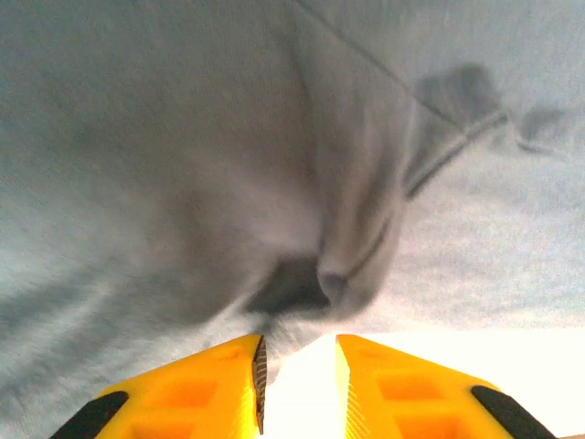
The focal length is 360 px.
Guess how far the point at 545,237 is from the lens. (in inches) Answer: roughly 5.8 in
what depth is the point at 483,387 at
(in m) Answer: roughly 0.063 m
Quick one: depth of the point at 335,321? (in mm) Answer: roughly 134 mm
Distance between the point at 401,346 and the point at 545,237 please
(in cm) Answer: roughly 7.8 cm
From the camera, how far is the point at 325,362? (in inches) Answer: roughly 6.2 in
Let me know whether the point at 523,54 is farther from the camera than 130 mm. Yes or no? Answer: no
